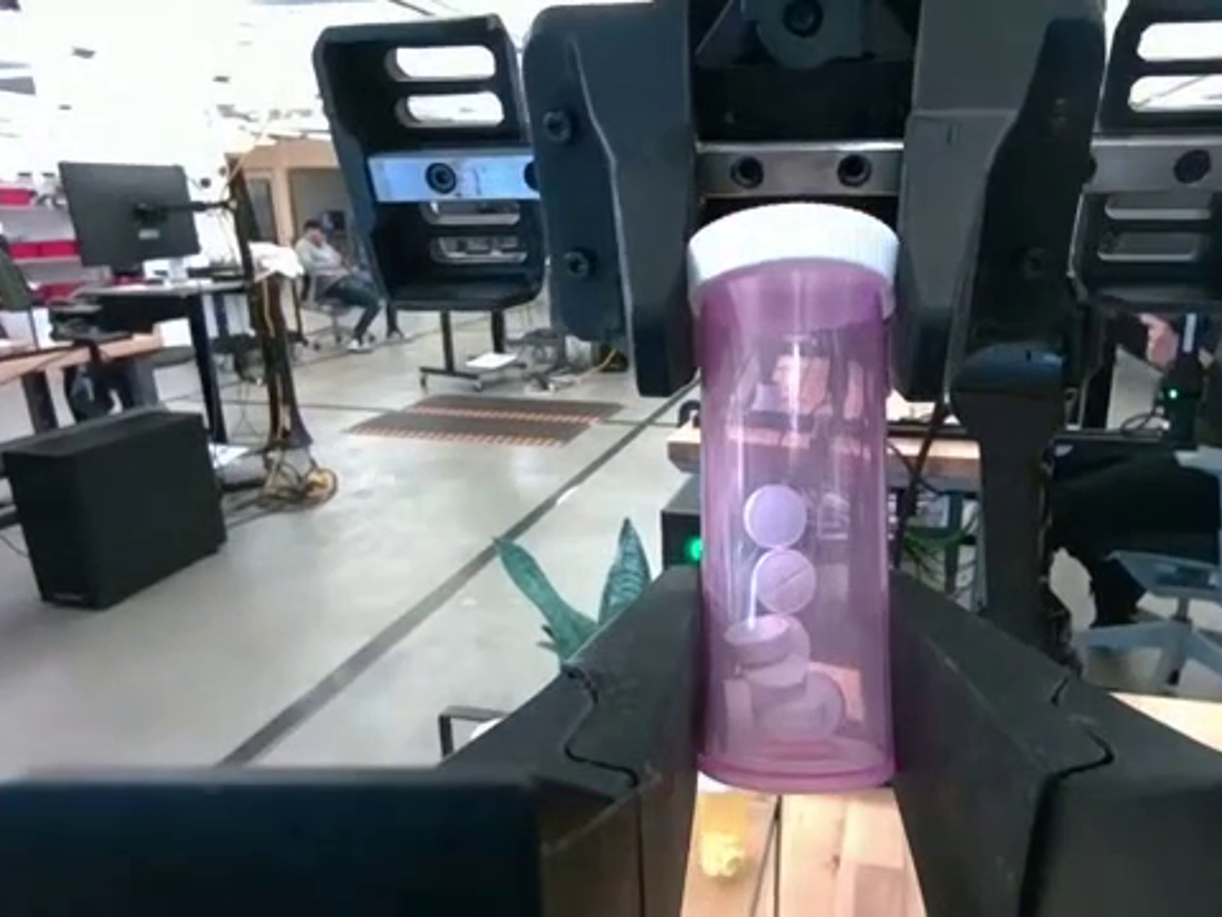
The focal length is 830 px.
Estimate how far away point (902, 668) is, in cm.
8.9
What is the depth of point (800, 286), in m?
0.099
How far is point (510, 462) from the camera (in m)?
4.326
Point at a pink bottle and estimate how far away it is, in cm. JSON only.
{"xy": [790, 266], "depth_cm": 9.9}
